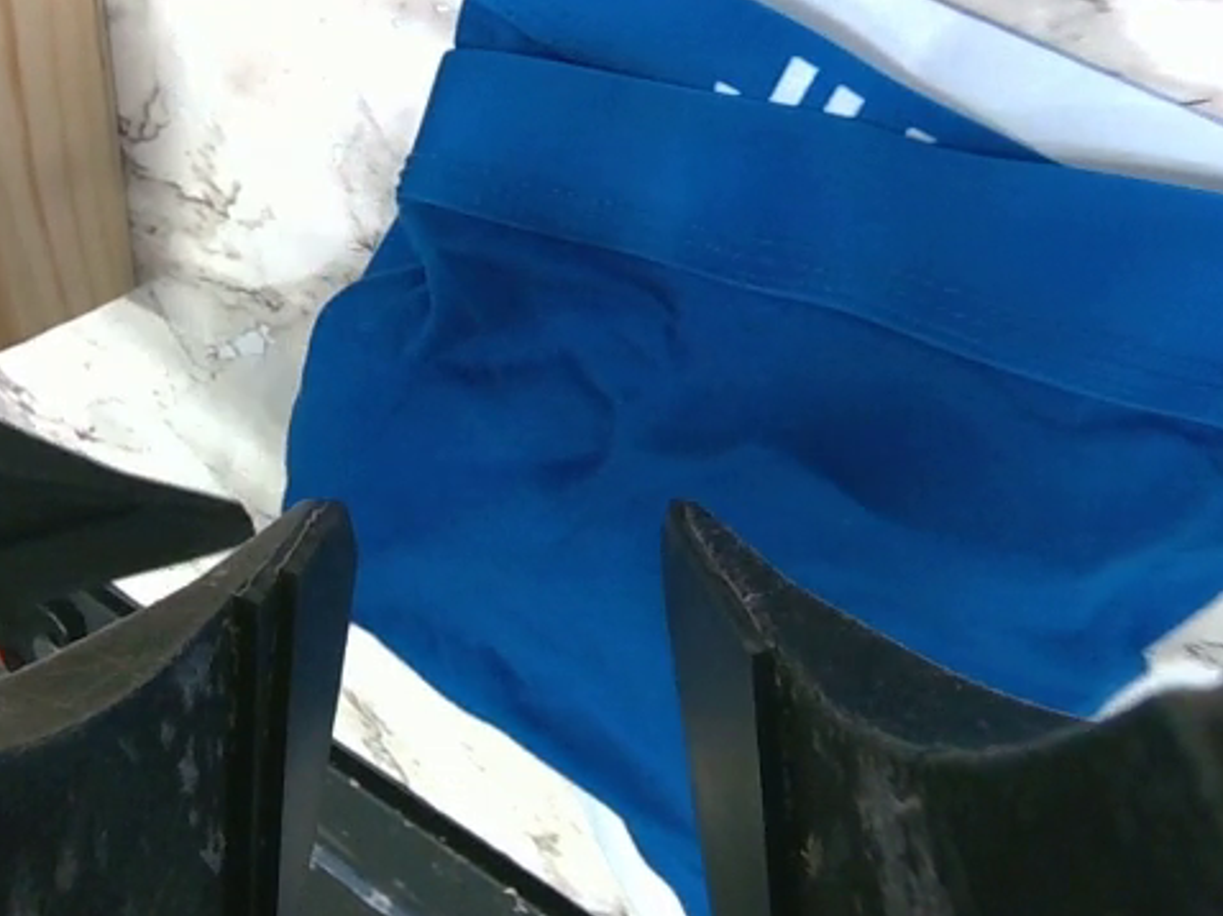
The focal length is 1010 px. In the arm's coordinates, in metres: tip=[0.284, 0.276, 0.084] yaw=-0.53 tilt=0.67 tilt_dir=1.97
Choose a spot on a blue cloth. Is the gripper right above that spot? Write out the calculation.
Blue cloth: pixel (1011, 397)
Going straight down, the gripper lands at: (650, 394)
Error right in the picture ≈ 0.059 m
Error up in the picture ≈ 0.012 m
Picture right, in the arm's axes = (cos(yaw), sin(yaw)) = (cos(-0.53), sin(-0.53)) = (0.863, -0.506)
Picture up, in the arm's axes = (-sin(yaw), cos(yaw)) = (0.506, 0.863)
Move = error right * picture right + error up * picture up = 0.059 * (0.863, -0.506) + 0.012 * (0.506, 0.863) = (0.057, -0.019) m
Target = tip + move = (0.284, 0.276) + (0.057, -0.019) = (0.341, 0.257) m
Distance to move = sqrt(0.057^2 + (-0.019)^2) = 0.060 m
Lined up (within 0.02 m)? 0.060 >= 0.02, so no
